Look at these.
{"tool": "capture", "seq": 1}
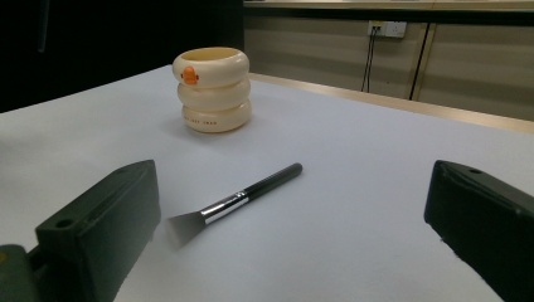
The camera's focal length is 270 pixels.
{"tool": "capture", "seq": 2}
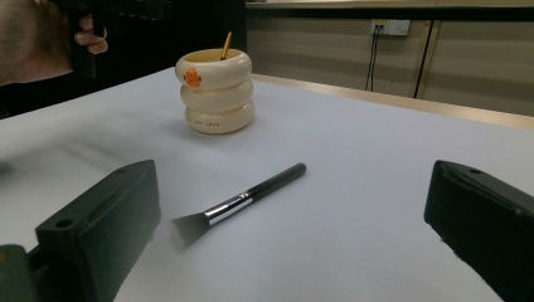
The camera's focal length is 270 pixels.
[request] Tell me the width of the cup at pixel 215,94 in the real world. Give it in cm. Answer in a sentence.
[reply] It's about 9.6 centimetres across.
